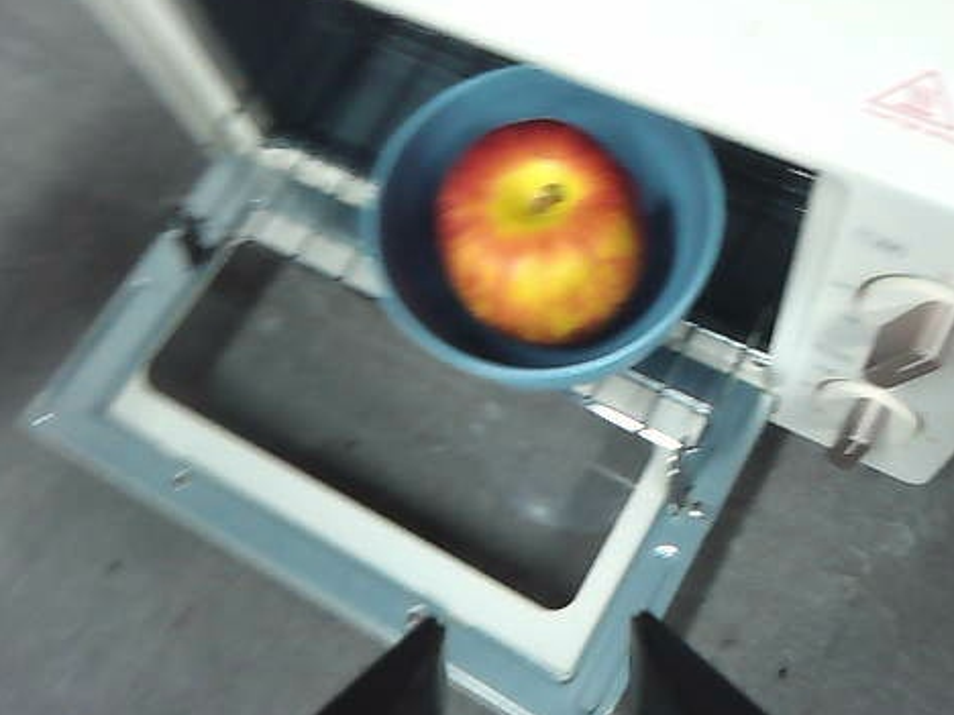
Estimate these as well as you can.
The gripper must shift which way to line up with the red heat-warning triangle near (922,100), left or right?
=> Right, judging by the image.
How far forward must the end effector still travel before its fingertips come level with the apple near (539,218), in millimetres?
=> 202 millimetres ahead.
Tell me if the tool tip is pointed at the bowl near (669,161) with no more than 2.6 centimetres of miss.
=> No.
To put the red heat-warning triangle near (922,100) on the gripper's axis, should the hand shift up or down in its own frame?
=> The gripper should go up.
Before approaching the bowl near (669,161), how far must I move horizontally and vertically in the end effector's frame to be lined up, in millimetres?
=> To center the bowl near (669,161) on the tool axis, the gripper moves 45 millimetres right and 43 millimetres up.
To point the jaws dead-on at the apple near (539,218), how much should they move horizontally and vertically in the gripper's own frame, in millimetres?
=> It's 1 millimetre right and 26 millimetres up in the gripper's frame.
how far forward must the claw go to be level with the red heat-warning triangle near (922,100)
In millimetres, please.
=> Roughly 129 millimetres.
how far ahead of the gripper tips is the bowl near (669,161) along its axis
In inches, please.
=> 8.6 inches along the approach axis.
